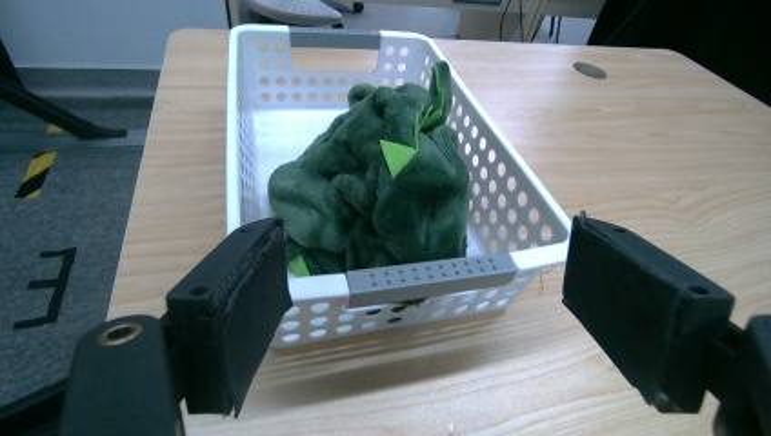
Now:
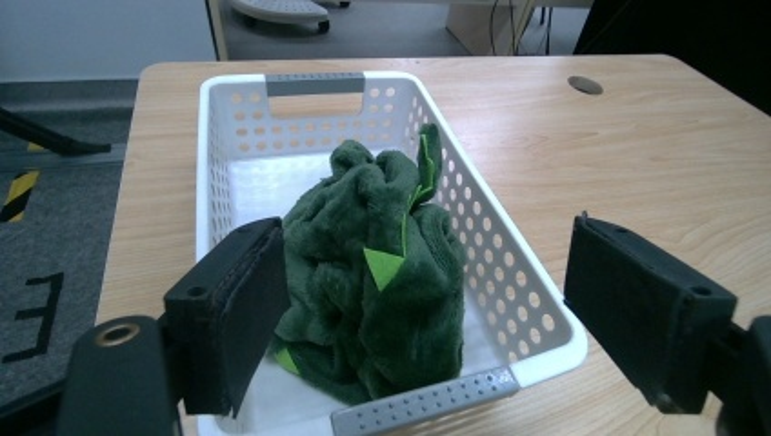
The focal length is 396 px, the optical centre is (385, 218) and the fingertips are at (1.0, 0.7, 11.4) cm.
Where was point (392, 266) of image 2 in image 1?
[405, 156]
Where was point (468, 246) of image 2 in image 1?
[474, 183]
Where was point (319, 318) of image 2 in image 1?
[333, 223]
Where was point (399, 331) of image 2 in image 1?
[410, 212]
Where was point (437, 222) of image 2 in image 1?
[446, 134]
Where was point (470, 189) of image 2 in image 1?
[476, 128]
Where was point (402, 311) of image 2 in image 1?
[413, 193]
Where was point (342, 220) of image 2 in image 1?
[360, 129]
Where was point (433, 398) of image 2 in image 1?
[439, 270]
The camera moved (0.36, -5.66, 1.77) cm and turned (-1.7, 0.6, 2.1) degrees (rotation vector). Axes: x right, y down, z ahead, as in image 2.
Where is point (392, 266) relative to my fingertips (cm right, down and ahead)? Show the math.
Same point in image 1: (405, 156)
Lens distortion: small
Without the rotation = (405, 156) rotated by (1.7, -0.6, -2.1) degrees = (398, 143)
Shift in y = 143 - 266 = -123 px
Pixels from centre = 143 - 218 = -75 px
Depth = (focal length × move down - pixels from centre × move ahead) / shift = (396 × (-5.66) - (-75) × 1.77) / (-123) = (-2241.36 - (-132.75)) / (-123) = -2108.61 / (-123) = 17.1 cm
Right of the camera = (x - centre x) × depth / focal length = (392 - 385) × 17.1 / 396 = 0.3 cm
Down from the camera = (y - centre y) × depth / focal length = (266 - 218) × 17.1 / 396 = 2.1 cm
Offset = (right, down, depth) - fingertips = (0.3, 2.1, 17.1) - (1.0, 0.7, 11.4) = (-0.7, 1.4, 5.7) cm
Would the fingertips close on that exact spot? no
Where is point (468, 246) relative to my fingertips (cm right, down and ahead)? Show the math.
Same point in image 1: (474, 183)
Lens distortion: small
Without the rotation = (474, 183) rotated by (1.7, -0.6, -2.1) degrees = (468, 168)
Shift in y = 168 - 246 = -78 px
Pixels from centre = 168 - 218 = -50 px
Depth = (focal length × move down - pixels from centre × move ahead) / shift = (396 × (-5.66) - (-50) × 1.77) / (-78) = (-2241.36 - (-88.5)) / (-78) = -2152.86 / (-78) = 27.6 cm
Right of the camera = (x - centre x) × depth / focal length = (468 - 385) × 27.6 / 396 = 5.8 cm
Down from the camera = (y - centre y) × depth / focal length = (246 - 218) × 27.6 / 396 = 2.0 cm
Offset = (right, down, depth) - fingertips = (5.8, 2.0, 27.6) - (1.0, 0.7, 11.4) = (4.8, 1.3, 16.2) cm
Would the fingertips close on that exact spot? no
